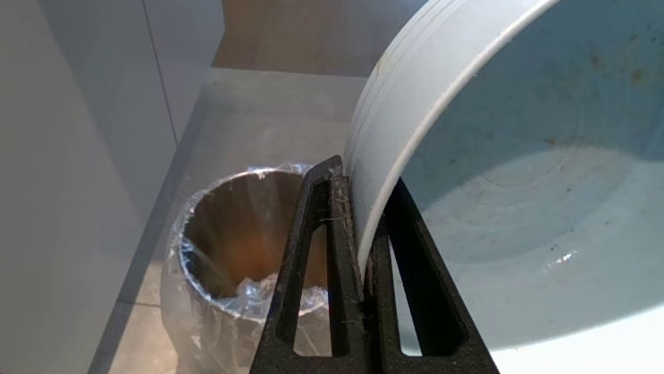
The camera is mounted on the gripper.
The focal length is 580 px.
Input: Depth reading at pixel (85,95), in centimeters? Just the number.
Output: 60.2
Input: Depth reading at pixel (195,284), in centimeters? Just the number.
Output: 53.6
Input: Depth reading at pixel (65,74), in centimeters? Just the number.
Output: 55.7
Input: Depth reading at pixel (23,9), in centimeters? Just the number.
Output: 48.1
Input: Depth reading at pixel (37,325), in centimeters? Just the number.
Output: 54.8
